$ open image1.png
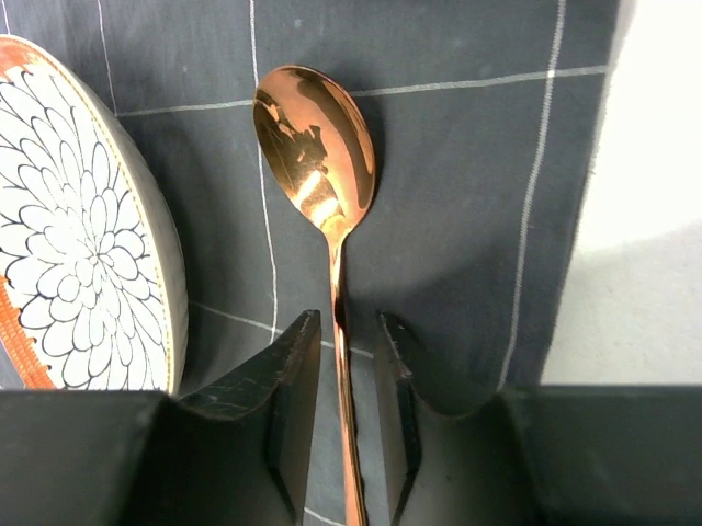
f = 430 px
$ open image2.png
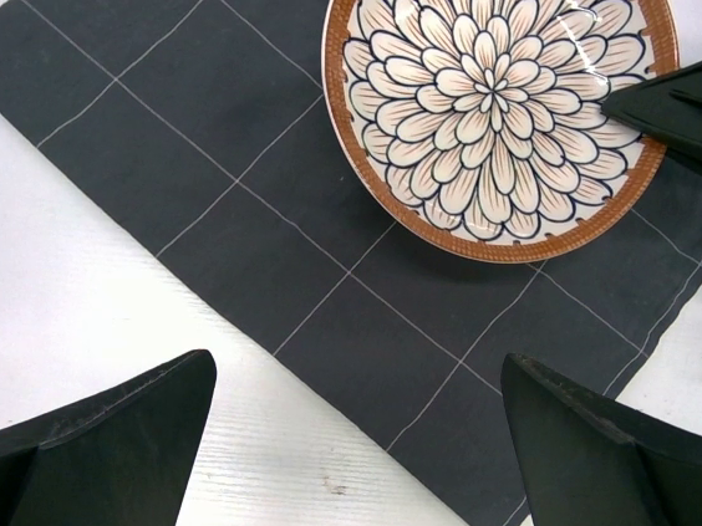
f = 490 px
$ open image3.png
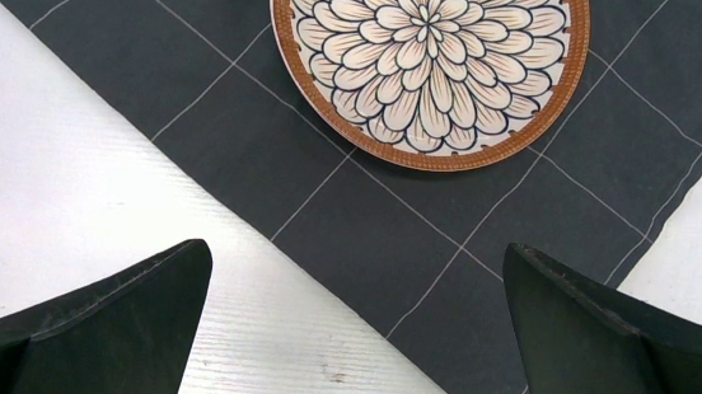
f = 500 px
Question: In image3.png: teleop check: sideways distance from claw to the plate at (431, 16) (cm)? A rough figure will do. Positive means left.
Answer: -4

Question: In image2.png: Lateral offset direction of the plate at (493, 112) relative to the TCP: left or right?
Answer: right

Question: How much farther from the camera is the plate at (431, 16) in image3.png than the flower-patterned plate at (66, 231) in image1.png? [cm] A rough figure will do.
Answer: 9

